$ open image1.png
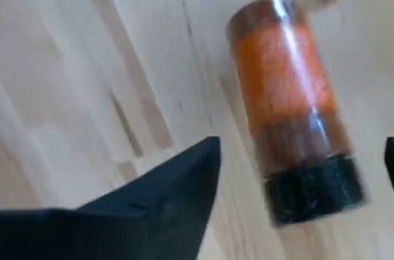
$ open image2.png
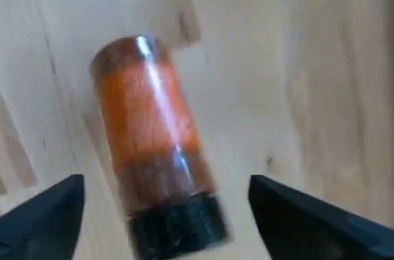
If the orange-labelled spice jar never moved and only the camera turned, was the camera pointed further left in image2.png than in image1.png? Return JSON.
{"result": "no"}
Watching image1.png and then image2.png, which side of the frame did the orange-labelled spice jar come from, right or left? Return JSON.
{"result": "right"}
